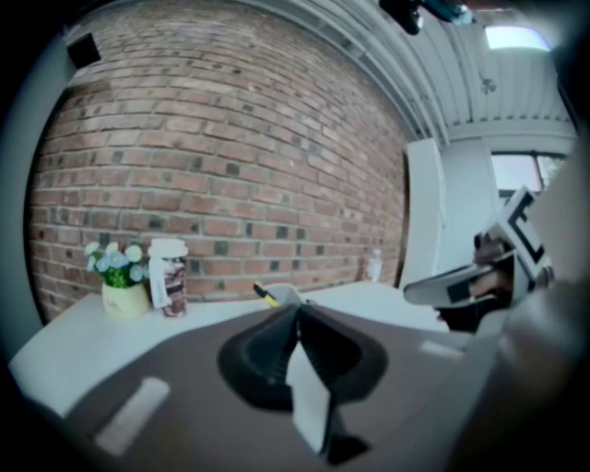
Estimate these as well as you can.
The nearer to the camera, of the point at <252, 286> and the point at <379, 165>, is the point at <252, 286>.
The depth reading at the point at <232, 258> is 383 mm.
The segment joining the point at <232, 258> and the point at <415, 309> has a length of 654 mm.
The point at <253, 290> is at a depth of 422 mm.
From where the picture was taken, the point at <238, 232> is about 386 mm away.
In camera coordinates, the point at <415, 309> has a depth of 381 mm.
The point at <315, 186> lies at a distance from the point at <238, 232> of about 328 mm.
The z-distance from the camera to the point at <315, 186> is 511 mm.
